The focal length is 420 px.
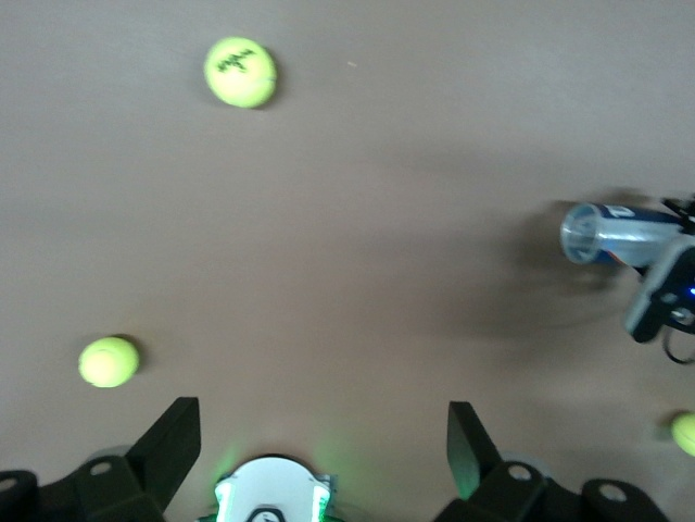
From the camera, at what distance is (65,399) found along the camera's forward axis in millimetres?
631

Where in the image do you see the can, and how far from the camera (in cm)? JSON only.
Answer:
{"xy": [618, 235], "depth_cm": 46.3}

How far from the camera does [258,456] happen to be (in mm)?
691

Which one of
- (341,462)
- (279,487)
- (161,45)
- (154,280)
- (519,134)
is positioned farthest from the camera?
(341,462)

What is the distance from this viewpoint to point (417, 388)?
65.6 cm

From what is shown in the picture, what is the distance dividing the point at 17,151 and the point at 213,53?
279 mm

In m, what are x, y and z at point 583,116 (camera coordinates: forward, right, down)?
(0.516, 0.288, -0.184)

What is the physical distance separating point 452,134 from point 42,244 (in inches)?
21.32

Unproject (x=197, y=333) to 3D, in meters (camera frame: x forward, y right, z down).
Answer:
(0.600, -0.220, 0.096)

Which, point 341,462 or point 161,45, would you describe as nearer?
point 161,45

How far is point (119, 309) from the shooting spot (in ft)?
1.90

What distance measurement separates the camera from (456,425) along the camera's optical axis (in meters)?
0.14

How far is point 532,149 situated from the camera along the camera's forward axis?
1.732 feet

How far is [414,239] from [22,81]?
496 mm

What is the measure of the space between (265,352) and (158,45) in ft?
1.35

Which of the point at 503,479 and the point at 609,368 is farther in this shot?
the point at 609,368

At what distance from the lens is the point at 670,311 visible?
41.4 cm

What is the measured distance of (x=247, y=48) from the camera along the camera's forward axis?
42.4cm
